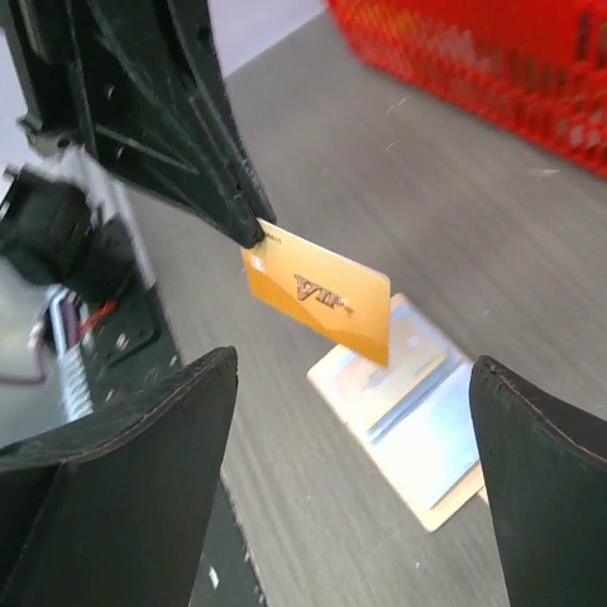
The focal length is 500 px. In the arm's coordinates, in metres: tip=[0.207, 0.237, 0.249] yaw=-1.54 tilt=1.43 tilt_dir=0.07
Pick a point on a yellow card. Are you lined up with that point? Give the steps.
Yellow card: pixel (337, 296)
Where the gripper would land if lowered straight down: (456, 497)
Gap right in the image ≈ -0.018 m
Gap up in the image ≈ 0.050 m
Image right, in the arm's axes = (cos(yaw), sin(yaw)) = (cos(-1.54), sin(-1.54)) = (0.031, -1.000)
Image up, in the arm's axes = (-sin(yaw), cos(yaw)) = (1.000, 0.031)
Move = gap right × image right + gap up × image up = -0.018 × (0.031, -1.000) + 0.050 × (1.000, 0.031) = (0.049, 0.020) m
New position = tip + move = (0.207, 0.237) + (0.049, 0.020) = (0.256, 0.257) m
Distance to move = √(0.049² + 0.020²) = 0.053 m
Lined up (within 0.02 m)? 0.053 ≥ 0.02, so no
